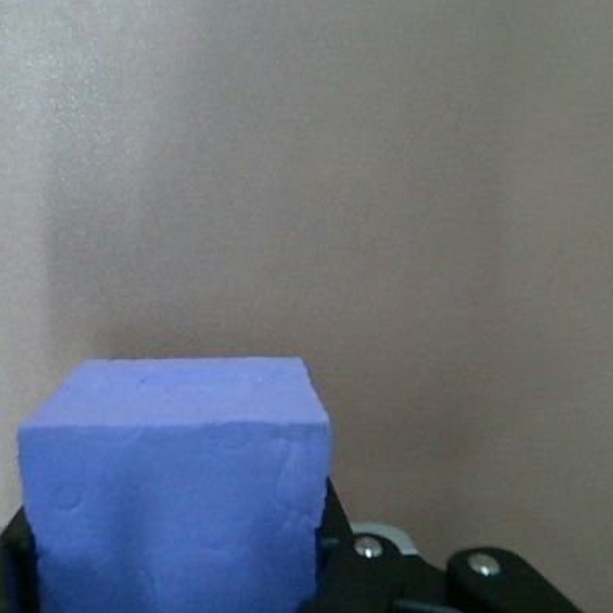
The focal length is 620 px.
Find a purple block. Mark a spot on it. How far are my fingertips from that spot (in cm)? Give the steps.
Where the fingertips would meet: at (187, 484), depth ~ 16.4 cm
Purple block: at (173, 476), depth ~ 12.3 cm
Forward = object depth - fingertip depth = 12.3 - 16.4 = -4.1 cm
Right of the fingertips ~ 0.0 cm
Down from the fingertips ~ -1.7 cm
Distance = sqrt(forward**2 + right**2 + down**2) = sqrt((-4.1)**2 + 0.0**2 + (-1.7)**2) = 4.4 cm
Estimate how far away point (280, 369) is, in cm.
16.3
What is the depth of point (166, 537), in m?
0.124
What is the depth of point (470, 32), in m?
0.202
